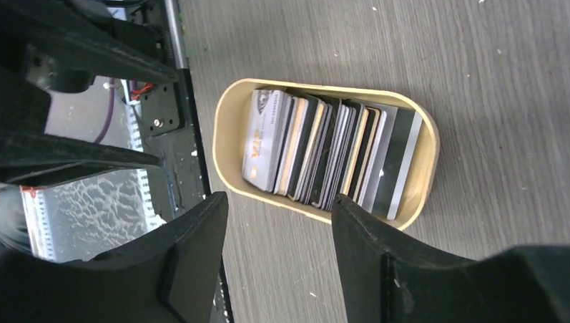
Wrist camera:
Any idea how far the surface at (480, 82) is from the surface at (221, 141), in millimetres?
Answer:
216 mm
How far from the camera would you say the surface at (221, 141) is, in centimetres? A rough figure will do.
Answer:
30 cm
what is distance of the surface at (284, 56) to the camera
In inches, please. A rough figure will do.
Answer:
12 in
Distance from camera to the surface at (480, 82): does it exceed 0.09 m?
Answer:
yes
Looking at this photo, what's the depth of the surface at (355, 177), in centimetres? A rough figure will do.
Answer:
24 cm
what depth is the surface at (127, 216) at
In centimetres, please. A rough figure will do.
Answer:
46 cm
